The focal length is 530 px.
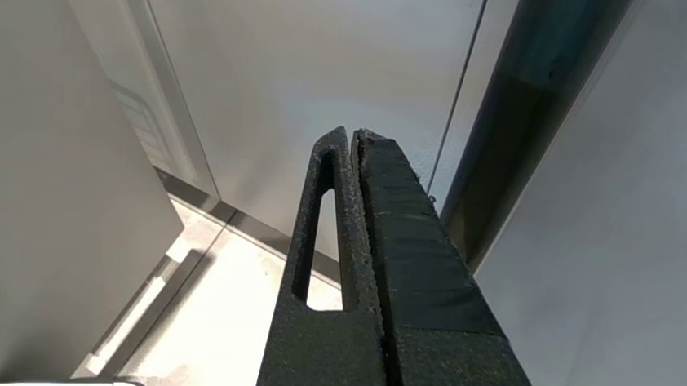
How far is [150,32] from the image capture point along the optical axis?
0.552 m

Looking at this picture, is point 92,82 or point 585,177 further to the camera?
point 92,82

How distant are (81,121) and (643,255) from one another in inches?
21.49

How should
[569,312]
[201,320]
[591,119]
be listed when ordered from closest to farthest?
1. [591,119]
2. [569,312]
3. [201,320]

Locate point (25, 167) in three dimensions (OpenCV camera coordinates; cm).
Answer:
(-32.2, -2.5, 51.0)

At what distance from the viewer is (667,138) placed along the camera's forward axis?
319mm

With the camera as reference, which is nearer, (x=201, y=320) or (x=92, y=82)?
(x=92, y=82)

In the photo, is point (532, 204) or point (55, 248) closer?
point (532, 204)

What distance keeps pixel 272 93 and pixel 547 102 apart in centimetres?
27.4

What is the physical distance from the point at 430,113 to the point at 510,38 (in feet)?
0.353

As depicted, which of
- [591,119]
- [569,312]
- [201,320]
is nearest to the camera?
[591,119]

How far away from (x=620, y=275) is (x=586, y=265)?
0.085 feet

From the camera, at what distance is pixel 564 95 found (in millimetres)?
338

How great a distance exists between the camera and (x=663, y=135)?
0.320 m

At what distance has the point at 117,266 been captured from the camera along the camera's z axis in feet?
2.326

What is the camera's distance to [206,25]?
49.7cm

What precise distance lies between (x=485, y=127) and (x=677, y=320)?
221 millimetres

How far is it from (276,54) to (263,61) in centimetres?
2.5

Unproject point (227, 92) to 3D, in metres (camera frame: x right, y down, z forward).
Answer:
(-0.129, -0.111, 0.569)

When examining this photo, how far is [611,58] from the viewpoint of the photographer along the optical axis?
11.80 inches

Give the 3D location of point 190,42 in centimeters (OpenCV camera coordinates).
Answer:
(-16.0, -15.7, 53.3)

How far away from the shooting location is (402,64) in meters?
0.402

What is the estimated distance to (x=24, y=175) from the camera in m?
0.513
